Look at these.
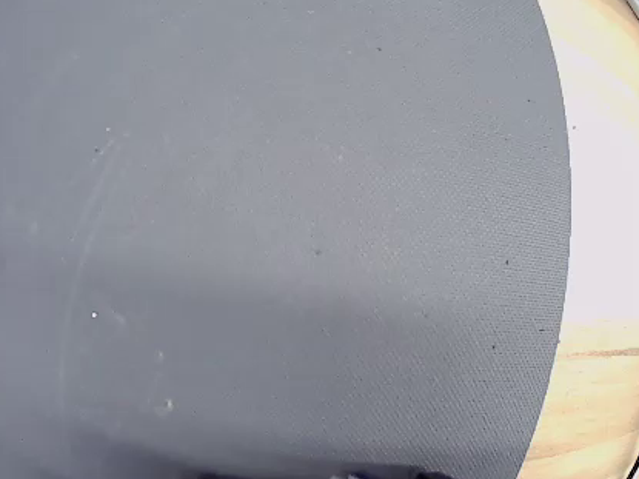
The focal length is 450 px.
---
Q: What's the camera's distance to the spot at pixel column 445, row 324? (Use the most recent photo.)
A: About 3.1 in
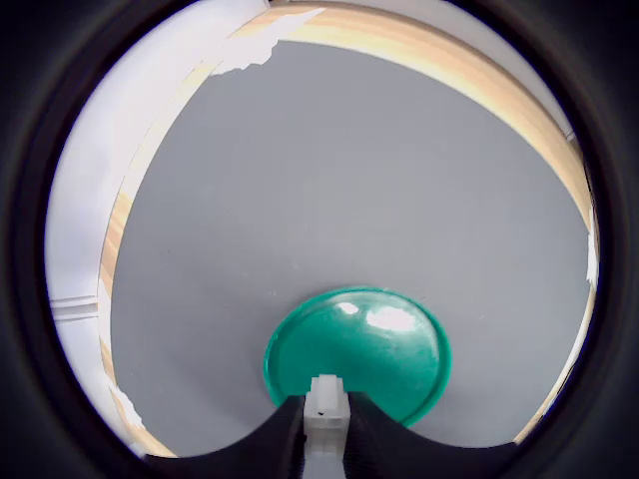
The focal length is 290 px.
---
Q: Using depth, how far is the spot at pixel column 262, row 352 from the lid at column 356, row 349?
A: About 1.8 in
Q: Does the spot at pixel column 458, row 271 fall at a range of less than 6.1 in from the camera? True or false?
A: True
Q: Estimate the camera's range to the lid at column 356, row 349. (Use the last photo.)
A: About 4.5 in
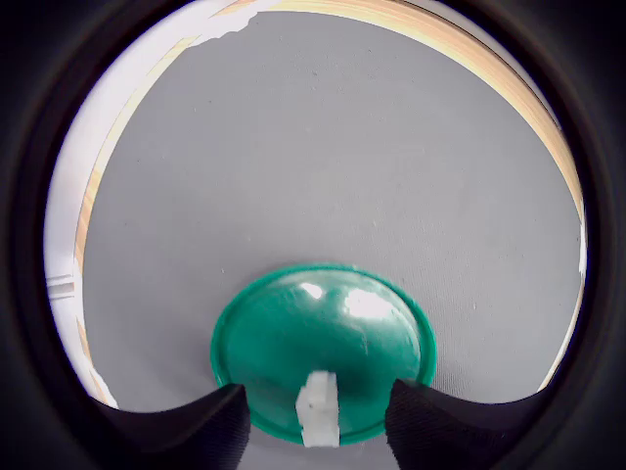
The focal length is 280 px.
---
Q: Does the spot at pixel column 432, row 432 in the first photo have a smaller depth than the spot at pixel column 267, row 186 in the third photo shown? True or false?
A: True
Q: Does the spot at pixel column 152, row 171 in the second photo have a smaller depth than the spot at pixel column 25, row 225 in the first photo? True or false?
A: False
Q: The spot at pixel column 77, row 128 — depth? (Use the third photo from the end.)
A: About 3.3 in
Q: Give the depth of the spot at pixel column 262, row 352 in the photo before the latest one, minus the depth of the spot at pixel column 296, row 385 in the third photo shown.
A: 1.3 in
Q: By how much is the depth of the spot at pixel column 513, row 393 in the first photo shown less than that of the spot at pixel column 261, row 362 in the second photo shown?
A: 1.8 in
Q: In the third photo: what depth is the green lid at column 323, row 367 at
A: About 3.6 in
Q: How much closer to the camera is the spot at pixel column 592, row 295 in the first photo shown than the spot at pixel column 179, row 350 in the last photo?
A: 0.9 in
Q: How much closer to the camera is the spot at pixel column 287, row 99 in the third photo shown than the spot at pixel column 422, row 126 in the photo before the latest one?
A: 0.9 in
